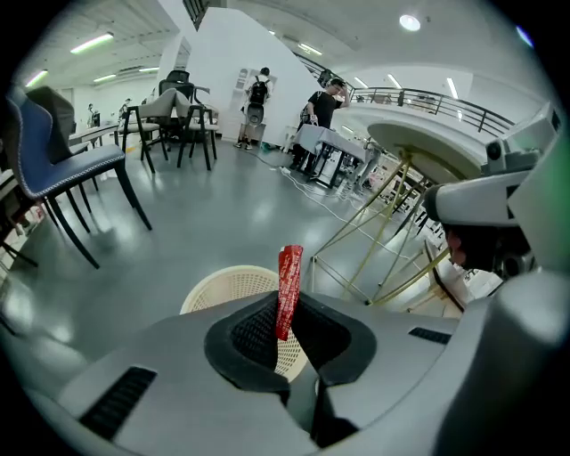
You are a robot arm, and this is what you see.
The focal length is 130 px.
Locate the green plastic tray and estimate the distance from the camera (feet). No green plastic tray in this image.
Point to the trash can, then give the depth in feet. 233,289, 1.1 ft
